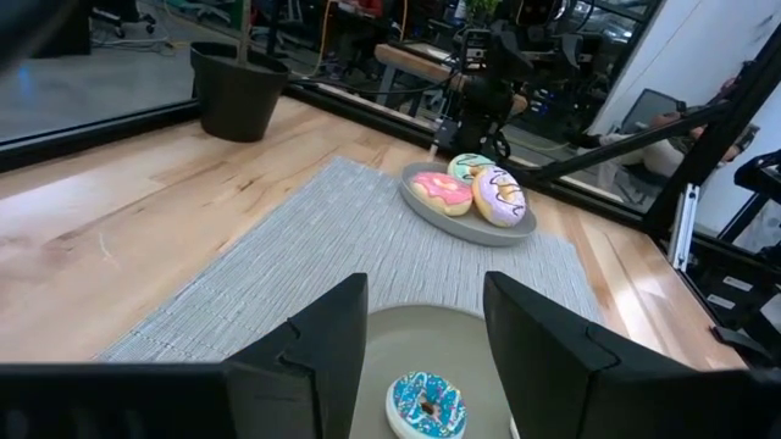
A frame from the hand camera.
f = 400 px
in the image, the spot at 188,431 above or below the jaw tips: below
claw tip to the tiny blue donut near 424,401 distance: 15.5 cm
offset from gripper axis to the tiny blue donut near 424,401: right: 0.8 cm and down: 12.6 cm
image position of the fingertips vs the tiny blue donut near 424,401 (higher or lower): higher
